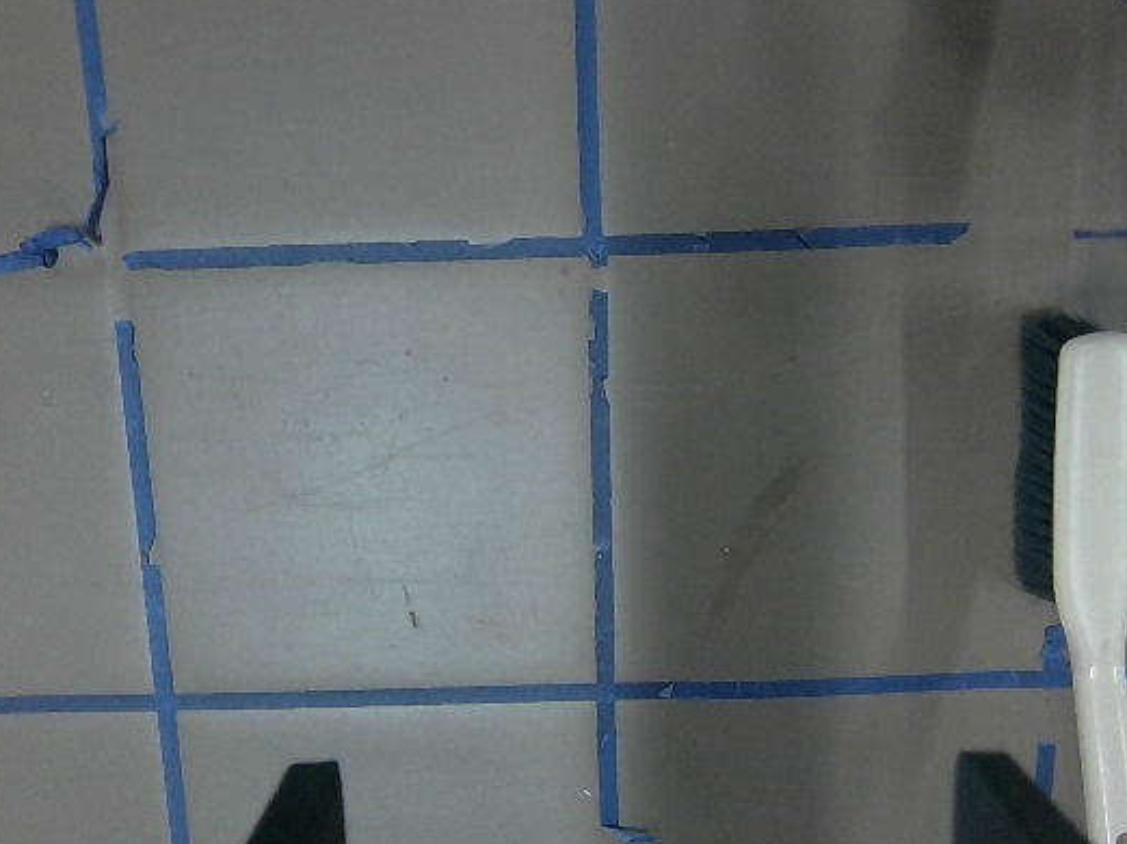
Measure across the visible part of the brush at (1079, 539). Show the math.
True size ≈ 22.3 cm
Edges: (1078, 318), (1082, 773)
Size in the image = √((1082 - 1078)² + (773 - 318)²) = 455 px
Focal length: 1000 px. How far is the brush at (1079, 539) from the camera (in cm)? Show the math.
Depth = focal length · true size / size in the image = 1000 · 22.3 / 455 = 49.0 cm
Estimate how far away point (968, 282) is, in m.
0.50
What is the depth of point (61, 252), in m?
0.50
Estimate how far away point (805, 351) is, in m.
0.51
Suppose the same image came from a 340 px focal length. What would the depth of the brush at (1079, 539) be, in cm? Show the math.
Depth = focal length · true size / size in the image = 340 · 22.3 / 455 = 16.7 cm
